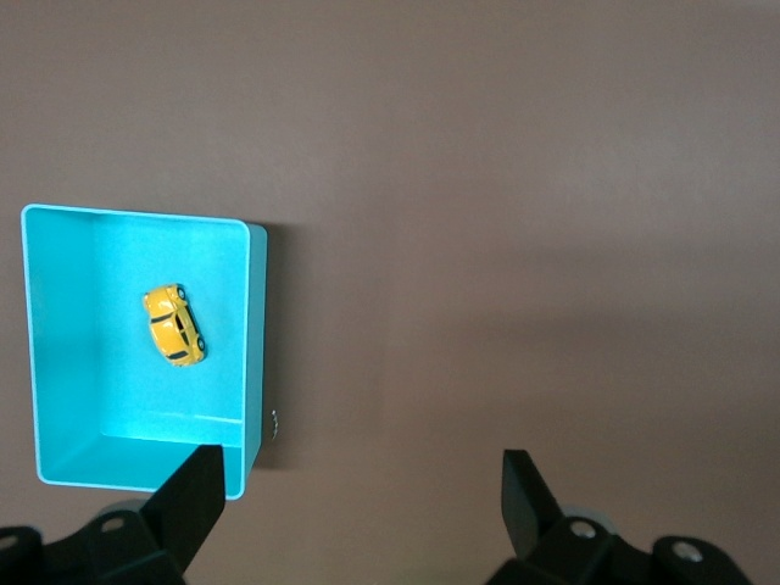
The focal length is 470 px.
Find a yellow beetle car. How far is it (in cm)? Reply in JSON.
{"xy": [177, 338], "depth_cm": 58.5}
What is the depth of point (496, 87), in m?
0.559
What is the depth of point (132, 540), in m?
0.099
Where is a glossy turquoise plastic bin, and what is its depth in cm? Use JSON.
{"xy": [123, 414], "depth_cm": 63.2}
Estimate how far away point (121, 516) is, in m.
0.107
